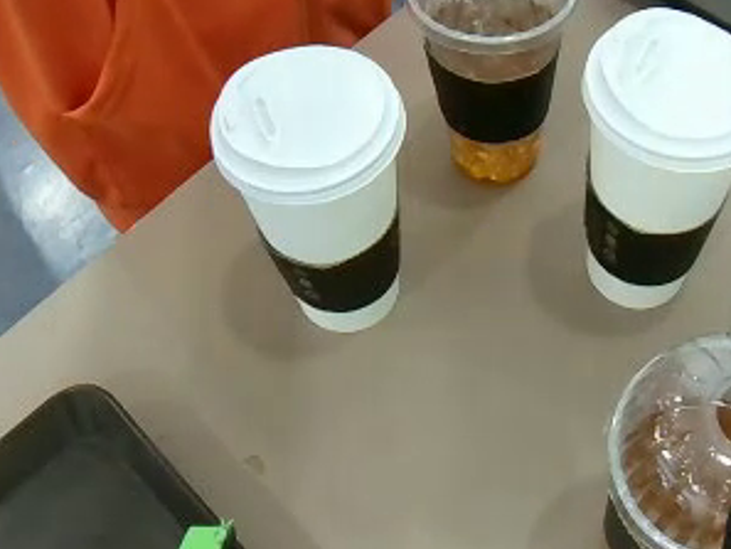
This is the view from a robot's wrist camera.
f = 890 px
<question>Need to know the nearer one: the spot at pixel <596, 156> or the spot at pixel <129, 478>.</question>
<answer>the spot at pixel <596, 156></answer>
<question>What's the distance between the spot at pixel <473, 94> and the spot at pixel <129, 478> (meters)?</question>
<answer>roughly 0.292 m</answer>
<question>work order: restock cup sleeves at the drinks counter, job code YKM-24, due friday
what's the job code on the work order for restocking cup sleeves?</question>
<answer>YKM-24</answer>
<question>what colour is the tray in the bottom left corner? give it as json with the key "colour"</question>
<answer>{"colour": "black"}</answer>
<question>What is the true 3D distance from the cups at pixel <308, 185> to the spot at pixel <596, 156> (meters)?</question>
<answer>roughly 0.141 m</answer>
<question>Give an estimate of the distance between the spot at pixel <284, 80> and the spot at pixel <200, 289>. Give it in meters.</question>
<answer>roughly 0.191 m</answer>
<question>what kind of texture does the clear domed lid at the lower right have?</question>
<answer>ridged around the sides</answer>
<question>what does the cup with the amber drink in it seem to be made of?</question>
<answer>clear plastic</answer>
